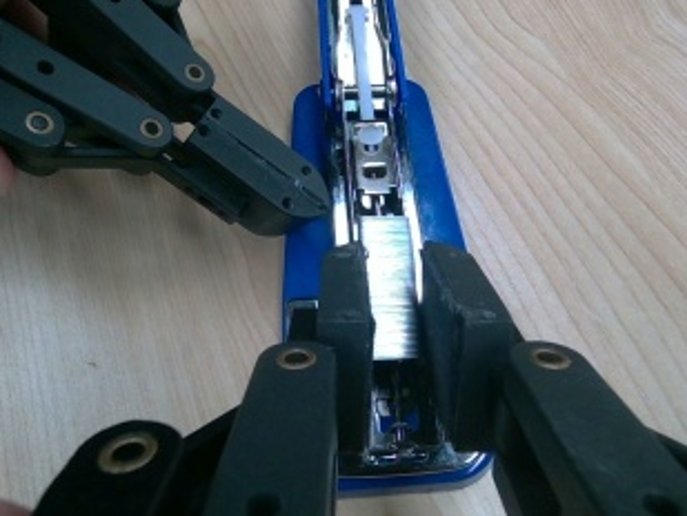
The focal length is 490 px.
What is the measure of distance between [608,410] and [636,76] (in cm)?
18.1

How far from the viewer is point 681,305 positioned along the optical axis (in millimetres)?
148

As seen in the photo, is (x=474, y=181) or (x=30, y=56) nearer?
(x=30, y=56)

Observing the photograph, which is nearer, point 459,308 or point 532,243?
point 459,308

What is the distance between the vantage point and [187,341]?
0.482 ft

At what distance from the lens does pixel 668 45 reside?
0.641ft

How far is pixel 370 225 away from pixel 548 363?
0.046m

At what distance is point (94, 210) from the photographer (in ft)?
0.551

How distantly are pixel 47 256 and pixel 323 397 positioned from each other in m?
0.139

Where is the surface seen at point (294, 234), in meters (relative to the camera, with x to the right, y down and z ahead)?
(-0.015, -0.007, 0.148)

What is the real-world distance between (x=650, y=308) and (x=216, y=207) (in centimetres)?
13.4

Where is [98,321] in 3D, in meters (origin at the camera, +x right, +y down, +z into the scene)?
(-0.076, 0.020, 0.151)

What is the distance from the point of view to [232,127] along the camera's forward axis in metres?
0.122

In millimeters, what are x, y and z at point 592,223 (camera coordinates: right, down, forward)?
(84, -12, 161)

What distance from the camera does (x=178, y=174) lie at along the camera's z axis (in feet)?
0.397

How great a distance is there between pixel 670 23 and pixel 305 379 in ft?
0.754

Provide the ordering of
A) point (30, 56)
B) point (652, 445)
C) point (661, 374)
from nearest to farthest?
1. point (652, 445)
2. point (30, 56)
3. point (661, 374)

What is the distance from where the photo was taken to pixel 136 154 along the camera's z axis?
0.377 feet

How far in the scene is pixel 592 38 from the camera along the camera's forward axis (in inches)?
7.79

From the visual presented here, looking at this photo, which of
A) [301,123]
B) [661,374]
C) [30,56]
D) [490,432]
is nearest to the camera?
[490,432]

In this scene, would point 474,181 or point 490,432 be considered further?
point 474,181

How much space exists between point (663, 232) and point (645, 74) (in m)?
0.073

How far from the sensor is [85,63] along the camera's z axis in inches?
5.18
